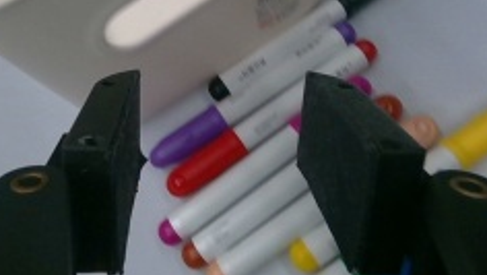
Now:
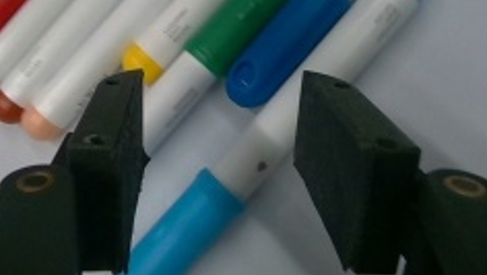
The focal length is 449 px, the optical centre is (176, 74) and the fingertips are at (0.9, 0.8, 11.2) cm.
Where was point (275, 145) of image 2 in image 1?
out of view
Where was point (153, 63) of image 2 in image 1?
[314, 259]
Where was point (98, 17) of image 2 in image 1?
[273, 208]
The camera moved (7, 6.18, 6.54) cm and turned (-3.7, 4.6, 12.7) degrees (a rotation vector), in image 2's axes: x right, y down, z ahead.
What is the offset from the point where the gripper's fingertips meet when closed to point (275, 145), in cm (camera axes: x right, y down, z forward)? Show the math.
Same point in image 1: out of view, so can't triangulate
Estimated depth ≈ 13.1 cm
Right of the camera = (x - centre x) · depth / focal length = (275 - 176) · 13.1 / 449 = 2.9 cm
Down from the camera = (y - centre y) · depth / focal length = (145 - 74) · 13.1 / 449 = 2.1 cm
From the fingertips = (right, down, depth) - fingertips = (2.9, 2.1, 13.1) - (0.9, 0.8, 11.2) = (2.0, 1.3, 1.9) cm
Between the fingers? maybe
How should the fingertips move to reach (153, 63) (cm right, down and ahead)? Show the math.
Same point in image 1: (314, 259)
Lens distortion: small
Corrected for the turn = (314, 259) rotated by (3.7, -4.6, -12.7) degrees = (305, 193)
Parallax in x = 305 - 153 = 152 px
Pixels from centre = 305 - 176 = 129 px
Depth = (focal length · move right - pixels from centre · move ahead) / parallax = (449 · 7 - 129 · 6.54) / 152 = (3143 - 843.66) / 152 = 2299.34 / 152 = 15.1 cm
Right of the camera = (x - centre x) · depth / focal length = (153 - 176) · 15.1 / 449 = -0.8 cm
Down from the camera = (y - centre y) · depth / focal length = (63 - 74) · 15.1 / 449 = -0.4 cm
From the fingertips = (right, down, depth) - fingertips = (-0.8, -0.4, 15.1) - (0.9, 0.8, 11.2) = (-1.7, -1.2, 3.9) cm
Between the fingers? no
